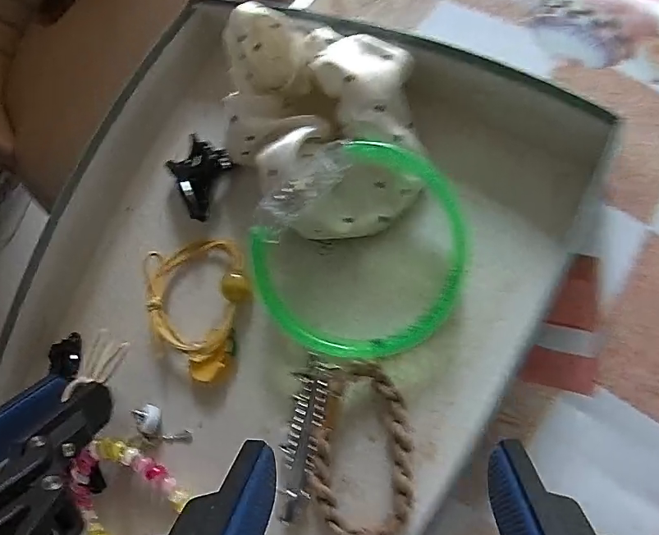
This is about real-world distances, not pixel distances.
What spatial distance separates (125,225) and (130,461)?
0.116 metres

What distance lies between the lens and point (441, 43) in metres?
0.175

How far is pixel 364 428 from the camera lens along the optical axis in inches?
7.11

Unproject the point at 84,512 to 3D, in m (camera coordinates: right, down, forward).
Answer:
(-0.123, 0.114, 0.205)

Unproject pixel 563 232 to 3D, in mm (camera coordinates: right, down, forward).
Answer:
(87, -15, 175)

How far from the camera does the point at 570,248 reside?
0.145 metres

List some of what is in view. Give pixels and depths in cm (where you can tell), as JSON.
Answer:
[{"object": "yellow hair tie", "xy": [194, 299]}, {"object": "green bangle", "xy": [452, 225]}, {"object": "braided tan band", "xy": [401, 448]}, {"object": "polka-dot scrunchie", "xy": [327, 93], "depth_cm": 18.6}]

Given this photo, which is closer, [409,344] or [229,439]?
[409,344]

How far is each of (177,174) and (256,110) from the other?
1.90 inches

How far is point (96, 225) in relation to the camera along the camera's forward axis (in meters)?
0.243

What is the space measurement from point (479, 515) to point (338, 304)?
9.7 cm

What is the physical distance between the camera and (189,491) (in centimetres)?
19.7

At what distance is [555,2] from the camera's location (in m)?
0.205

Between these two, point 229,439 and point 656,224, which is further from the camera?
point 229,439

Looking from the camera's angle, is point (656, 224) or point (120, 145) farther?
point (120, 145)

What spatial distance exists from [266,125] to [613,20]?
0.170 meters

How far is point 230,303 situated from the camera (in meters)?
0.207

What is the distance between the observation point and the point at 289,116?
20.1 cm
